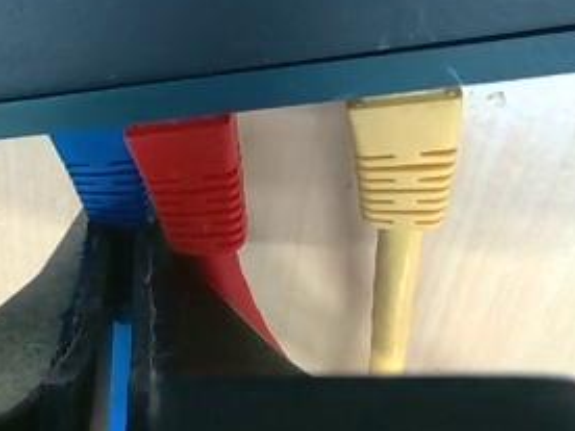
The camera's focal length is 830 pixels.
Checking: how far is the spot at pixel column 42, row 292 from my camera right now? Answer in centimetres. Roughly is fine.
10 cm
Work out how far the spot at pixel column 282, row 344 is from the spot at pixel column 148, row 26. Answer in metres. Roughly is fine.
0.10 m
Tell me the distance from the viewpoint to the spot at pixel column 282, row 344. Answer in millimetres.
166 mm
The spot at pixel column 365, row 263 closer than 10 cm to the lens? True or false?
false
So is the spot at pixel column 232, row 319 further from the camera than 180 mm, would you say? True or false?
false
